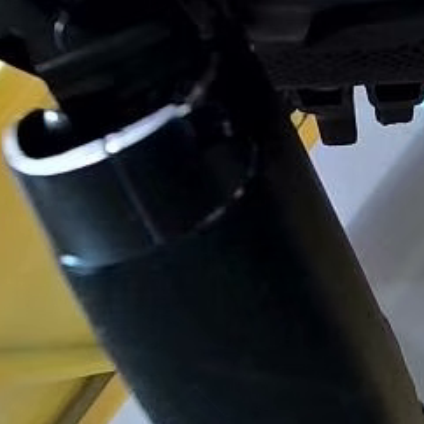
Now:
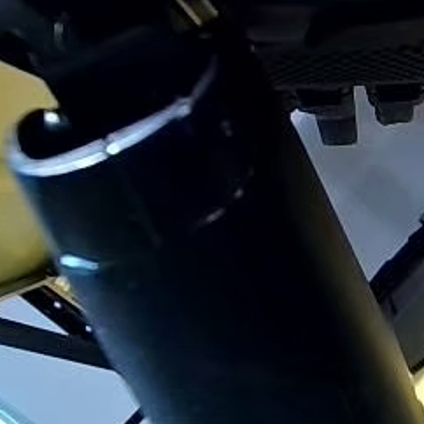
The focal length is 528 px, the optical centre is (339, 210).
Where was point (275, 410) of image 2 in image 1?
on the gripper
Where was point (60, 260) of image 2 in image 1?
on the gripper
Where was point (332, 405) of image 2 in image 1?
on the gripper
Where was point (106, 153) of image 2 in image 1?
on the gripper
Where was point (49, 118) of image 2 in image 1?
on the gripper
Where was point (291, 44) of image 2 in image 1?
on the gripper
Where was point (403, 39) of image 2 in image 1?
on the gripper
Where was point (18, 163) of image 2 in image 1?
on the gripper
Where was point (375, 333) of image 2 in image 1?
on the gripper
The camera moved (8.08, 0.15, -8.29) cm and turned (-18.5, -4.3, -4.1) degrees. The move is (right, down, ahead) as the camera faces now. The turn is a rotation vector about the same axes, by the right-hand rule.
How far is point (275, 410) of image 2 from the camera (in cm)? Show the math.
Match in image 1: it moves with the camera, so can't triangulate
Depth by eye ≈ 5.9 cm
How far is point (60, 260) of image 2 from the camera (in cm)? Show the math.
Match in image 1: it moves with the camera, so can't triangulate
Depth by eye ≈ 5.4 cm
